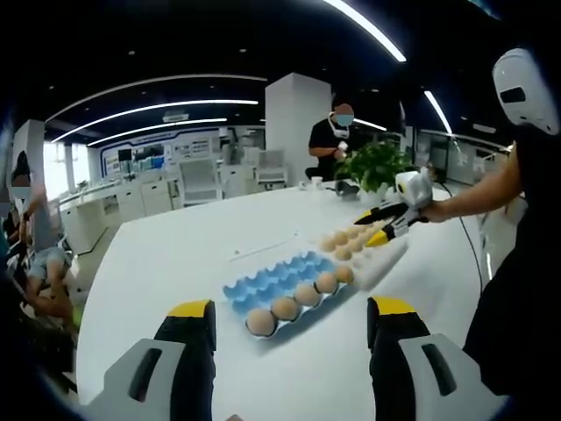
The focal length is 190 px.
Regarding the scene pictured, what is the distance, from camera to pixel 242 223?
0.715 m

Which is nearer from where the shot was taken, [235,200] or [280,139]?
[235,200]

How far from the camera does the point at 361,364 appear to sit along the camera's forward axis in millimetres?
193

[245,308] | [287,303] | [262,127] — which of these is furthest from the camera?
[262,127]

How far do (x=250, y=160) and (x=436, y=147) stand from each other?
5121 millimetres

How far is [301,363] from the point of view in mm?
209

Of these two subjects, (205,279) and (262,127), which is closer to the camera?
(205,279)

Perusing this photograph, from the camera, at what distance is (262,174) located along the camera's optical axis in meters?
2.887

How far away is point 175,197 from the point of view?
2418 millimetres

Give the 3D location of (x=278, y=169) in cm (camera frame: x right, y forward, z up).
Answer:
(-13.8, 297.4, 71.6)

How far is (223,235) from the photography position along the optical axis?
618mm

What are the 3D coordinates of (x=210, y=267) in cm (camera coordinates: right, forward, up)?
(-19.8, 44.4, -13.9)

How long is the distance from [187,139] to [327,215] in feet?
25.234

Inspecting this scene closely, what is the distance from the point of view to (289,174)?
349.7cm

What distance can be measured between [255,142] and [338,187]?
250.70 inches

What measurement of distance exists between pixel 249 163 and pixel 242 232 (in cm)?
279.5

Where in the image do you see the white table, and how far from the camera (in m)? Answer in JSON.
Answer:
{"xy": [175, 263], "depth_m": 0.448}

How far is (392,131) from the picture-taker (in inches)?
173.05
